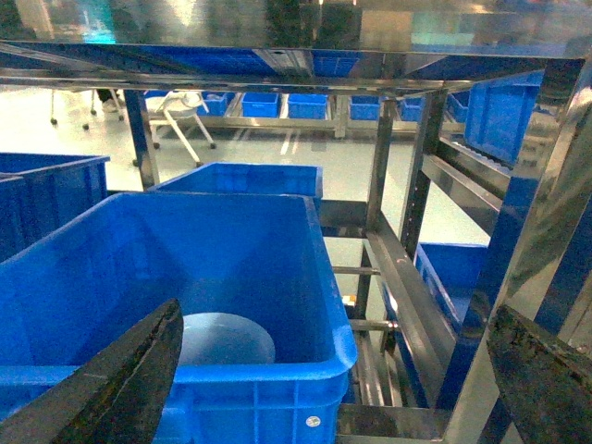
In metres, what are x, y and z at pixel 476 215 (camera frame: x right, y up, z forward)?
(0.308, 0.024, 0.658)

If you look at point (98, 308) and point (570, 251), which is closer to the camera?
point (570, 251)

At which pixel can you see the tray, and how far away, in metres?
(223, 338), 0.524 metres

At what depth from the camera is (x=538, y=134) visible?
0.866 ft

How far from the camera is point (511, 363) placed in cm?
8.9

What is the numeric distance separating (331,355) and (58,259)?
34.3 centimetres

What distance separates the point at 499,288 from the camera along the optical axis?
1.009 feet

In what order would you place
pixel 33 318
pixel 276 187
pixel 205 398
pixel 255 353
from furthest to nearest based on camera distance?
pixel 276 187 → pixel 255 353 → pixel 33 318 → pixel 205 398

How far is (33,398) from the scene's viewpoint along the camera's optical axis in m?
0.240

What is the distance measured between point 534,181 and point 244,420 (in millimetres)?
267

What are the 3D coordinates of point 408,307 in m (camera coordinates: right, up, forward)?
(0.184, -0.136, 0.647)

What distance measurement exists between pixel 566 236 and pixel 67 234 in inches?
19.96

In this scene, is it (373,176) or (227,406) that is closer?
(227,406)

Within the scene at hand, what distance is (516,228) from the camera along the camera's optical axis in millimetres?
286

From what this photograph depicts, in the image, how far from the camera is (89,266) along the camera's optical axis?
0.489 metres

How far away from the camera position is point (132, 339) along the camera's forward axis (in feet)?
0.261

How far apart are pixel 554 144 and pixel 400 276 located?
53.2 cm

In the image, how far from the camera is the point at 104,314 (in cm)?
53.0
